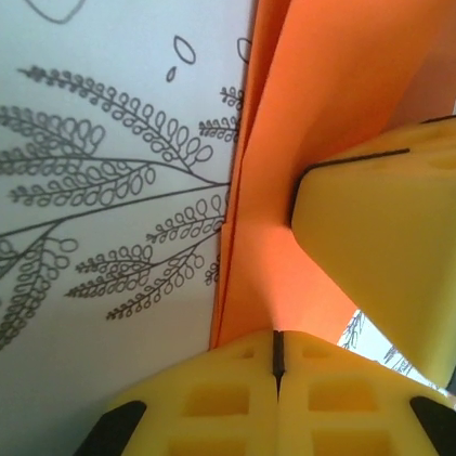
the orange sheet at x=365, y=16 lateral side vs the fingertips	Right
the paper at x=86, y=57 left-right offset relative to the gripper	Left by 2.4 cm
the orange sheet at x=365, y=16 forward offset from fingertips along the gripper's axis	2.3 cm
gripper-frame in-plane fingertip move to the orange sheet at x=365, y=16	Right by 1.8 cm; up by 6.7 cm
